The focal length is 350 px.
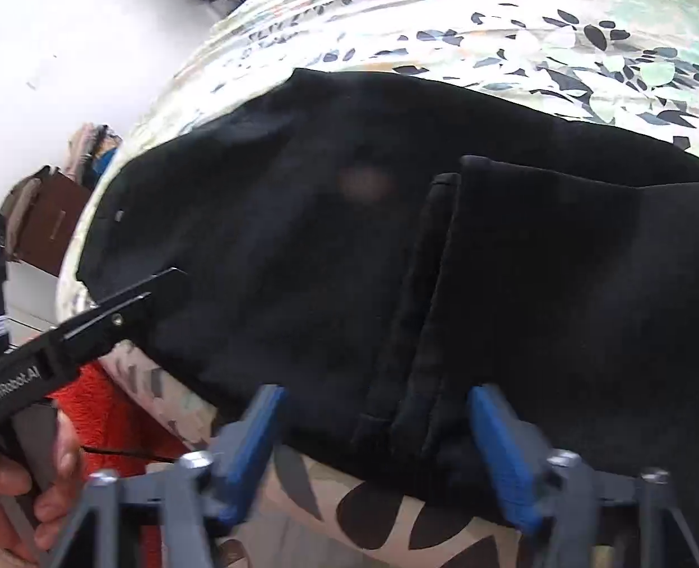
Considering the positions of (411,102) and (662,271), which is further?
(411,102)

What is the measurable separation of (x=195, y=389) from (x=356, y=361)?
0.11 metres

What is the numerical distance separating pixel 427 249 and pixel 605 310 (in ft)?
0.27

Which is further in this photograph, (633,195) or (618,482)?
(633,195)

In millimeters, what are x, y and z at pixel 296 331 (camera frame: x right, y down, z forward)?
(-27, 23, 171)

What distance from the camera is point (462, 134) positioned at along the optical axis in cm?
16.6

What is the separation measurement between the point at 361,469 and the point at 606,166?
180mm

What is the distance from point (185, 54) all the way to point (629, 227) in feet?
8.59

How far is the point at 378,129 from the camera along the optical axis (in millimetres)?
186

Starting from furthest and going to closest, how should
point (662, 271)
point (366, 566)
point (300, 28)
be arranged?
1. point (300, 28)
2. point (366, 566)
3. point (662, 271)

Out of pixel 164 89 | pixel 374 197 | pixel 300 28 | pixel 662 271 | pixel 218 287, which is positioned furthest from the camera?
pixel 164 89

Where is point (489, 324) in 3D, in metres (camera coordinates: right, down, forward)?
(0.056, 0.016, 0.129)

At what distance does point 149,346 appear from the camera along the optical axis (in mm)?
221

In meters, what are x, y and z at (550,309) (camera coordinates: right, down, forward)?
(0.080, 0.009, 0.121)

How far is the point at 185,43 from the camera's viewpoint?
176.4 centimetres

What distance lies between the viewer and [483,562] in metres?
0.10

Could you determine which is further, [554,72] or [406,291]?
[554,72]

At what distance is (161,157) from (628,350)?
384mm

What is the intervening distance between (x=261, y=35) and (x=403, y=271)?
1.866ft

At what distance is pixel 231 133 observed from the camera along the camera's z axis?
0.841ft

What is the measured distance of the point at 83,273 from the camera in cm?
32.0

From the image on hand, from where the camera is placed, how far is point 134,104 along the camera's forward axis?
1.61m

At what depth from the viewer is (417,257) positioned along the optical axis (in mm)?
149
